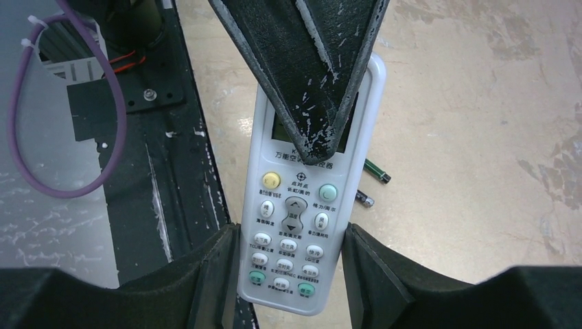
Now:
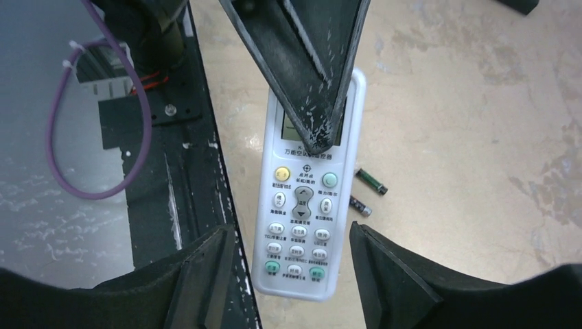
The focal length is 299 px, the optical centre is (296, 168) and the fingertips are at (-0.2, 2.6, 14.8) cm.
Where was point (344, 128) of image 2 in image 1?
[352, 131]
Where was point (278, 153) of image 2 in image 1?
[268, 156]
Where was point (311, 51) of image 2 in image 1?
[312, 31]
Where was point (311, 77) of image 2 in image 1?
[312, 66]
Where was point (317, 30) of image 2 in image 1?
[324, 2]
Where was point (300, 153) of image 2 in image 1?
[294, 158]
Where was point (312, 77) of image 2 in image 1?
[313, 66]
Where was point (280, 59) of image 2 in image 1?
[271, 38]
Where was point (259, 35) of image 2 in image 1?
[245, 5]
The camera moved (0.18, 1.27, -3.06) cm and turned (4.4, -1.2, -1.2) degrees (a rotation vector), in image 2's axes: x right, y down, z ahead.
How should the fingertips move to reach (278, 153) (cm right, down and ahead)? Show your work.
In image 1: (268, 156)
Lens distortion: small
Corrected for the turn = (268, 156) rotated by (-4.4, 1.2, 1.2) degrees = (274, 178)
Shift in y = 178 − 153 = 25 px
Pixels from centre = 178 − 168 = 10 px
Depth = (focal length × move down − pixels from centre × move ahead) / shift = (299 × 1.27 − 10 × (-3.06)) / 25 = (379.73 − (-30.6)) / 25 = 410.33 / 25 = 16.4 cm
Right of the camera = (x − centre x) × depth / focal length = (278 − 296) × 16.4 / 299 = -1.0 cm
Down from the camera = (y − centre y) × depth / focal length = (153 − 168) × 16.4 / 299 = -0.8 cm
From the fingertips = (right, down, depth) − fingertips = (-1.0, -0.8, 16.4) − (-0.2, 2.6, 14.8) = (-0.8, -3.4, 1.6) cm
Would closing now pinch that exact spot? no
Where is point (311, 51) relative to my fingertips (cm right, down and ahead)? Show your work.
In image 1: (312, 31)
Lens distortion: small
Corrected for the turn = (312, 31) rotated by (-4.4, 1.2, 1.2) degrees = (320, 58)
Shift in x = 320 − 311 = 9 px, too small to triangulate
Depth by eye ≈ 13.2 cm
Right of the camera = (x − centre x) × depth / focal length = (311 − 296) × 13.2 / 299 = 0.7 cm
Down from the camera = (y − centre y) × depth / focal length = (51 − 168) × 13.2 / 299 = -5.2 cm
From the fingertips = (right, down, depth) − fingertips = (0.7, -5.2, 13.2) − (-0.2, 2.6, 14.8) = (0.9, -7.8, -1.6) cm
Would closing now pinch that exact spot? no
